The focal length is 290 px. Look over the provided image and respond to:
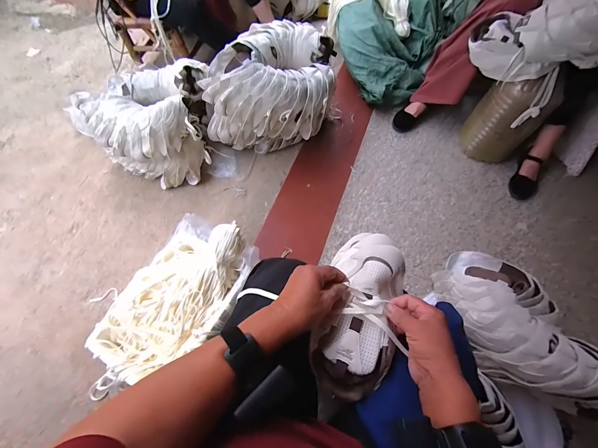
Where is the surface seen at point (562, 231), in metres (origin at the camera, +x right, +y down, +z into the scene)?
(0.950, 0.029, 1.045)

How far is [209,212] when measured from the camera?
3.371 ft

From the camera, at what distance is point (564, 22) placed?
728 mm

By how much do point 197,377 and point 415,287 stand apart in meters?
0.754

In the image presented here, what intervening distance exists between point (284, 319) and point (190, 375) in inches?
4.49

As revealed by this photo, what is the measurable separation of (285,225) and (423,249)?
464mm

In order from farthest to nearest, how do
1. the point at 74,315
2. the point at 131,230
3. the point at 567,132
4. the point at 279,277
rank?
the point at 567,132 > the point at 131,230 > the point at 74,315 > the point at 279,277

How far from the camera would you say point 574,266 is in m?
1.004

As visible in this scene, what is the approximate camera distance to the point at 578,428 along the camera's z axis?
722 mm

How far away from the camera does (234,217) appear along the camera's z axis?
1.009m

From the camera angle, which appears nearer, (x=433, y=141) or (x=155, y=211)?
(x=155, y=211)

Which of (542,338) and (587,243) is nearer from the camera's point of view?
(542,338)

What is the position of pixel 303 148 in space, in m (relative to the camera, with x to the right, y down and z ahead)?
(0.017, -0.292, 1.124)

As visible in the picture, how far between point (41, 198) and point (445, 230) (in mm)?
1497

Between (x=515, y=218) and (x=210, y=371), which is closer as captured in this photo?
(x=210, y=371)

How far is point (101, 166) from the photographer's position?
116.0 centimetres

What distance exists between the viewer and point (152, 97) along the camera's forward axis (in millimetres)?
1031

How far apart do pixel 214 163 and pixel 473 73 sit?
97.5 centimetres

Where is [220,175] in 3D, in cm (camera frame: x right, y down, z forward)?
(-29.9, -18.4, 109.9)

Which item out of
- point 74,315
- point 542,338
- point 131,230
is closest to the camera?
point 542,338

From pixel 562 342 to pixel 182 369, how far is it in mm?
760

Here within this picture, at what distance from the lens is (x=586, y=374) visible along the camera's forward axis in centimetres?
57.1

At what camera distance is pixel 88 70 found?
1473 mm
